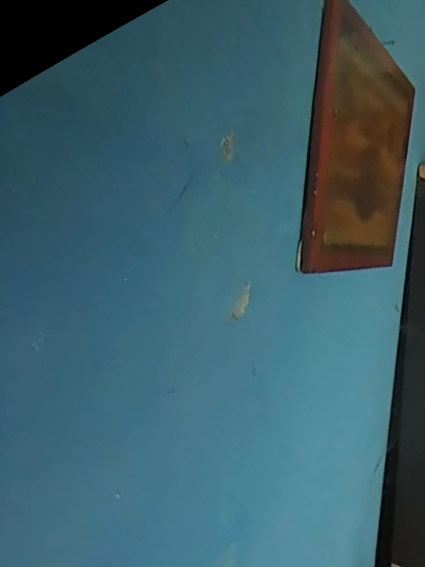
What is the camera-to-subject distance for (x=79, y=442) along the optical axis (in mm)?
342

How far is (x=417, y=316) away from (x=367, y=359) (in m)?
0.29

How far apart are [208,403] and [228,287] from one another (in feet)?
0.36

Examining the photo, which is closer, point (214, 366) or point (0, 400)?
point (0, 400)

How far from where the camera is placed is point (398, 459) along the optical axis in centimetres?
112.7

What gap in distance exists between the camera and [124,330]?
0.34 metres

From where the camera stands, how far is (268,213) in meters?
0.51

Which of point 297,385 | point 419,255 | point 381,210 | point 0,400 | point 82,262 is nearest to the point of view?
point 82,262

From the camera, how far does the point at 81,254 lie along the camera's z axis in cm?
24.5

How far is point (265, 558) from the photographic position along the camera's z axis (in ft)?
2.03

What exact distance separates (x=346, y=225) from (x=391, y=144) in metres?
0.24

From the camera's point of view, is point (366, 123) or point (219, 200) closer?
point (219, 200)

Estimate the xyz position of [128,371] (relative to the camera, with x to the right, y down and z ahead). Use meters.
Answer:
(-0.061, 0.064, 0.359)

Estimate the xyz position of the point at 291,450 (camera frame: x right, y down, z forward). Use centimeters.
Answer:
(10.5, 22.3, 66.2)

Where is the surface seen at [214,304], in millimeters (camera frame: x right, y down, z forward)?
(2, 19, 450)

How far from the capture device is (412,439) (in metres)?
1.10

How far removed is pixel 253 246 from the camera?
493mm

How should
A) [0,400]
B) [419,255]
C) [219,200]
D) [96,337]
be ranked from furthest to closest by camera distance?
1. [419,255]
2. [219,200]
3. [96,337]
4. [0,400]

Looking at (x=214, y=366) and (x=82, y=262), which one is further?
(x=214, y=366)

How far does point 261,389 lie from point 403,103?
0.57 metres

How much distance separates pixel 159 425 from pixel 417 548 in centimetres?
95.4

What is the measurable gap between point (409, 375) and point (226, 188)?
0.85 meters

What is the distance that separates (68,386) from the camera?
0.32 m
